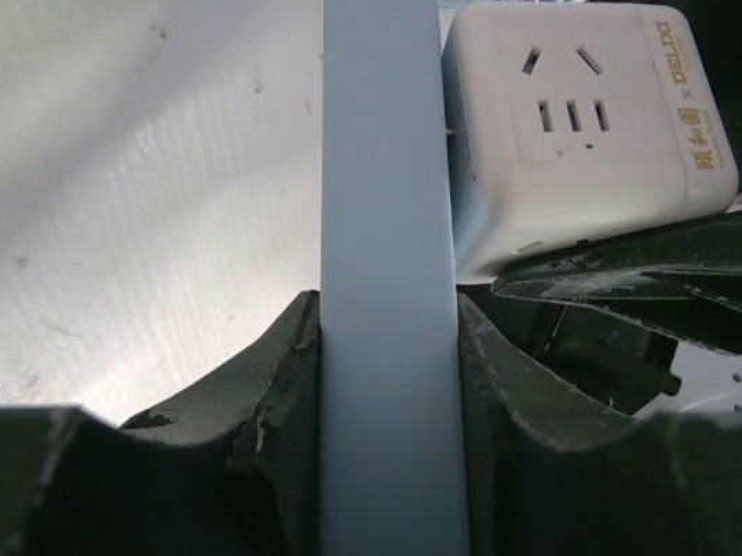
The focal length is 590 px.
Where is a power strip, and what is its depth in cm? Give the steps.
Location: (591, 143)
Edge pixels: (449, 144), (722, 125)
Size in pixels = sqrt((722 - 449)**2 + (144 - 125)**2) = 274 px
Physical size ~ 6.2 cm
Distance from the camera = focal length * physical size / size in pixels = 590 * 6.2 / 274 = 13.4 cm
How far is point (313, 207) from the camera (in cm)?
28.0
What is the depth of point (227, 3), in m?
0.18
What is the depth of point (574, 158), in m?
0.13
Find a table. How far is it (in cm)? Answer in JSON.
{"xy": [11, 102], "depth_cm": 14.0}
